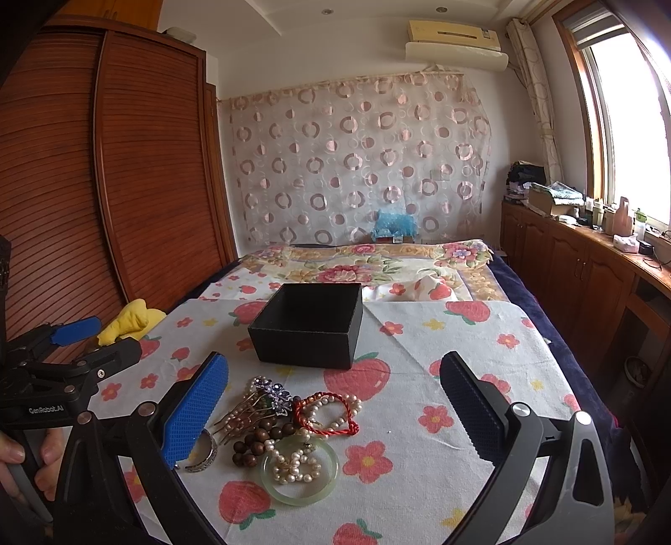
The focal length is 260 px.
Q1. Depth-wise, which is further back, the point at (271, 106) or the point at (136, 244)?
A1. the point at (271, 106)

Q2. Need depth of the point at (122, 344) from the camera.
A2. 12.1cm

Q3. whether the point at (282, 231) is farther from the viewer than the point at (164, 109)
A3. yes

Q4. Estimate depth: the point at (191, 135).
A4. 104.6cm

